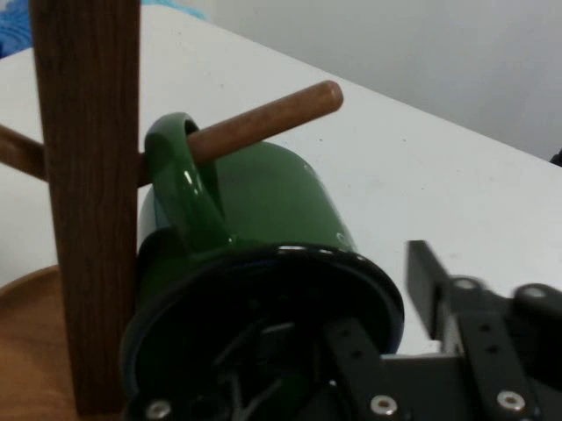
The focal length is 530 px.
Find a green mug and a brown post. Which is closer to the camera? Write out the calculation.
Green mug: pixel (248, 246), depth ≈ 15.3 cm
Brown post: pixel (84, 39), depth ≈ 12.0 cm
Compare the depths: 12.0 < 15.3
Closer: brown post
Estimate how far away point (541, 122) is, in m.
0.838
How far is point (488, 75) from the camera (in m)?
0.815
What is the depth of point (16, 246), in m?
0.305
